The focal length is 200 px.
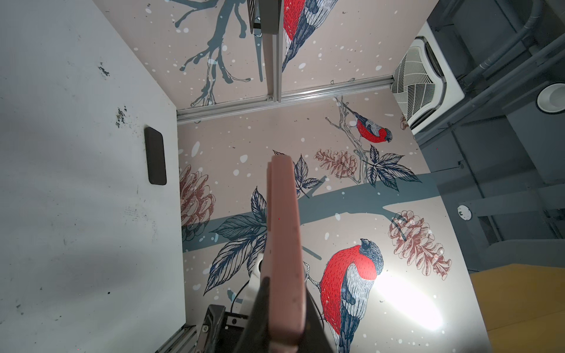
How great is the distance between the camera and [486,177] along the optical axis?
239.5 centimetres

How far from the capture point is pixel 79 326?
0.294 metres

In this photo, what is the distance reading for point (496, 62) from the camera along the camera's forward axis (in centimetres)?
157.7

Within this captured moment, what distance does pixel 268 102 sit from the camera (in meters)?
0.854

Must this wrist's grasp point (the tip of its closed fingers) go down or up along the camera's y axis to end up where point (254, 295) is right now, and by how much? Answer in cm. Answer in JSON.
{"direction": "down", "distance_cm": 11.1}

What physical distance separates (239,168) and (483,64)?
2171 millimetres

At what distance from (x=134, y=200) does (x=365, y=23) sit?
823 mm

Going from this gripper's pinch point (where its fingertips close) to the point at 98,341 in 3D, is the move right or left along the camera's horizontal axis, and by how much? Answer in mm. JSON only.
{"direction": "left", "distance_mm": 293}

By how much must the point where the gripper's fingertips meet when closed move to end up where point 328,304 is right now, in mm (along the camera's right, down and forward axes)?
(155, 357, 561)

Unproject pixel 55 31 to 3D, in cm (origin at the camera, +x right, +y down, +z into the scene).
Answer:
(-38.1, -22.2, 33.4)

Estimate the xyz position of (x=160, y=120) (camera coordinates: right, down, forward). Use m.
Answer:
(-0.391, -0.156, 0.645)

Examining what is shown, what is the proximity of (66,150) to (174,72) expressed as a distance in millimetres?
444

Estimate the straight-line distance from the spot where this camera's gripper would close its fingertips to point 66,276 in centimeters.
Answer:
37.8

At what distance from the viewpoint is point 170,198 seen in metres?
0.622

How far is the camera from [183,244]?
0.714 meters

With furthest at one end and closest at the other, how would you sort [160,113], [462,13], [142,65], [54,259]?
1. [462,13]
2. [160,113]
3. [142,65]
4. [54,259]

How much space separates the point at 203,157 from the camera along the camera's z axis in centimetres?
80.2

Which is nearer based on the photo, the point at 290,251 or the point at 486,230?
the point at 290,251

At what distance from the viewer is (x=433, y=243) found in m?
0.697

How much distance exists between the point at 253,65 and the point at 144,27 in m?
0.319

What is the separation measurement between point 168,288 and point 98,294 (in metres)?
0.225

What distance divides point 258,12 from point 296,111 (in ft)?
1.523

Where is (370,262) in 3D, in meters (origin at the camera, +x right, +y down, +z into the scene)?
(0.308, 0.290, 0.685)

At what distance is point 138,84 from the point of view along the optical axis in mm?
555

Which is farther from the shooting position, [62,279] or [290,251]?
[62,279]

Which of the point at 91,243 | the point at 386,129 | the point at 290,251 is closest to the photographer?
the point at 290,251

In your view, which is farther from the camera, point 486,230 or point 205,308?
point 486,230
